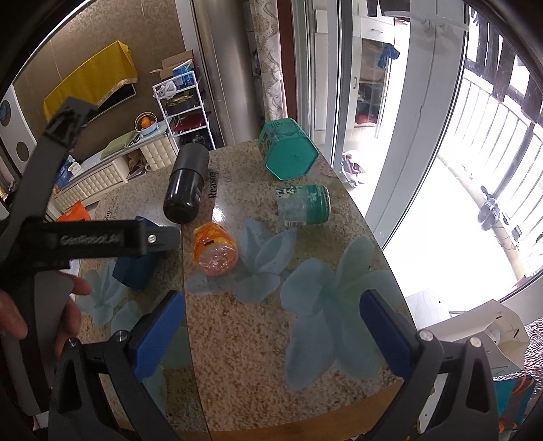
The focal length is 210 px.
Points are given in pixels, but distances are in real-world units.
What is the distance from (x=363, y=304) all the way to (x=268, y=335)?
0.192 metres

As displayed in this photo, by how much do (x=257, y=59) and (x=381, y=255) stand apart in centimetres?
163.1

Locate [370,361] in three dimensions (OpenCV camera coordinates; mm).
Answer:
(131, 177, 220)

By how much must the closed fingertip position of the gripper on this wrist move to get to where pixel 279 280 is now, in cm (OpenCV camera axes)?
(0.7, 3.6, 17.3)

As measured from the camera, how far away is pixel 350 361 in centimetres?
22.5

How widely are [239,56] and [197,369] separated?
1.633 m

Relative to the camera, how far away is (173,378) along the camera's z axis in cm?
22.2

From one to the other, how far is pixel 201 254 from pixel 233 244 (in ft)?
0.164

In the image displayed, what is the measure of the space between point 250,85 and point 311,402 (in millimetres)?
1721

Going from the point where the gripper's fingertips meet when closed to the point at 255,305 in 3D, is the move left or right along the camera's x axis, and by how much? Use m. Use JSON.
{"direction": "left", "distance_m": 0.028}

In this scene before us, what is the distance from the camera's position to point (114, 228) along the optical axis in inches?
3.34

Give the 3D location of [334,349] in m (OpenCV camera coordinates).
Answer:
(0.081, 0.157, 0.238)

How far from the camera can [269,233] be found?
350 mm

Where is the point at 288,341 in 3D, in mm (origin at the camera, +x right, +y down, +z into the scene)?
(20, 147, 251)

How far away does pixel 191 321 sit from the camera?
10.78 inches

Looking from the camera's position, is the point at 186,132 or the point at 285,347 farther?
the point at 186,132

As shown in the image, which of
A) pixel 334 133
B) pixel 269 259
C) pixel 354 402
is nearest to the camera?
pixel 354 402

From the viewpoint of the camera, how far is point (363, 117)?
156.3 cm

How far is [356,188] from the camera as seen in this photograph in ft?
4.426

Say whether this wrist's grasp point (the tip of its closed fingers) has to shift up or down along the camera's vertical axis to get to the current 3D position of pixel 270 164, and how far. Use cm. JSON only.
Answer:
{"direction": "up", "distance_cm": 16.2}

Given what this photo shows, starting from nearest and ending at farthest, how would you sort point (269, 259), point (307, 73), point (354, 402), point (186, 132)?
point (354, 402), point (269, 259), point (307, 73), point (186, 132)

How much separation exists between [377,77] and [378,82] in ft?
0.165

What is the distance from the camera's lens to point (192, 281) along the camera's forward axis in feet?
1.019

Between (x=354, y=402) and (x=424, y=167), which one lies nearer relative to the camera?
(x=354, y=402)

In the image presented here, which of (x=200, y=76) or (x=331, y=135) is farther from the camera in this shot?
(x=200, y=76)

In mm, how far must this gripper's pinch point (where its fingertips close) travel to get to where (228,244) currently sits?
167

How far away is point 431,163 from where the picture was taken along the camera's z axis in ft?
1.460
